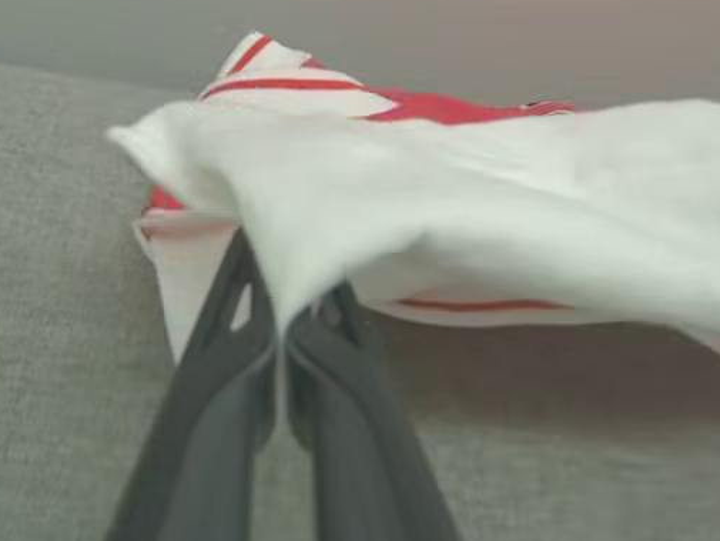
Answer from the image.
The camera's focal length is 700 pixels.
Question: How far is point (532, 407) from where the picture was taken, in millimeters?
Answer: It's about 175 millimeters away.

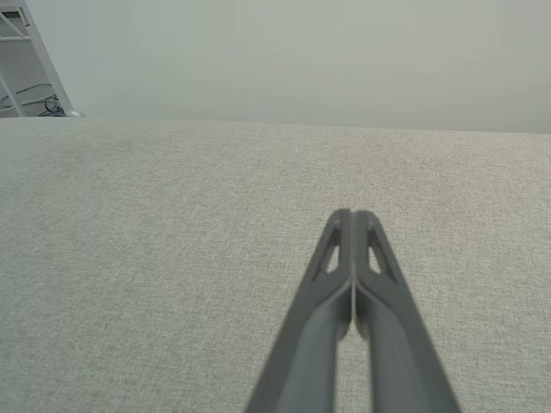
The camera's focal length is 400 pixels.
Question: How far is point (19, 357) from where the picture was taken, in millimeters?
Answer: It's about 286 millimeters away.

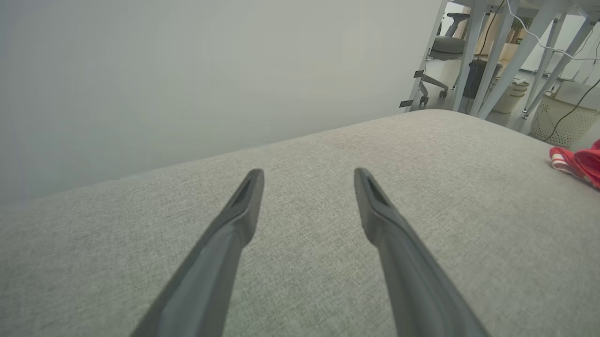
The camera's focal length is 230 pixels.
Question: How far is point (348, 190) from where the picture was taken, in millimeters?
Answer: It's about 216 millimeters away.

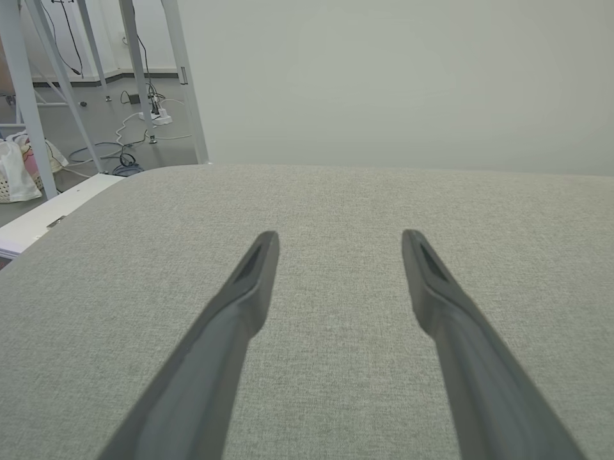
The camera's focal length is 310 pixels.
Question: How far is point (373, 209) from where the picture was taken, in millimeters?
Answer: It's about 353 millimeters away.

